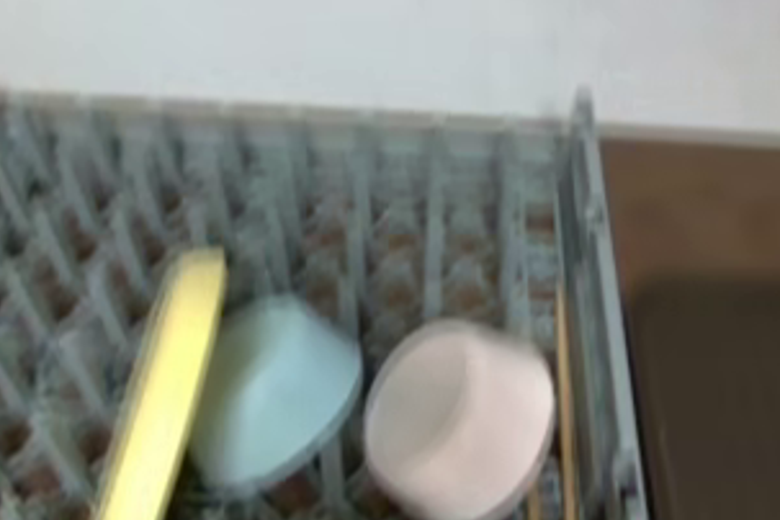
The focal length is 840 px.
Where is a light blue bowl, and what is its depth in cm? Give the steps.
Pixel: (281, 377)
Edges: (252, 494), (305, 305)
Apparent size = √((305 − 252)² + (494 − 305)²) = 196 px
True size ≈ 10.8 cm
Depth = focal length × true size ÷ apparent size = 840 × 10.8 ÷ 196 = 46.3 cm
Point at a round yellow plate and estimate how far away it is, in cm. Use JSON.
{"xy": [150, 438], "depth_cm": 36.2}
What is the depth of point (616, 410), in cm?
45.8
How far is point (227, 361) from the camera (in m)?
0.458
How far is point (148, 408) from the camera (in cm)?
36.5
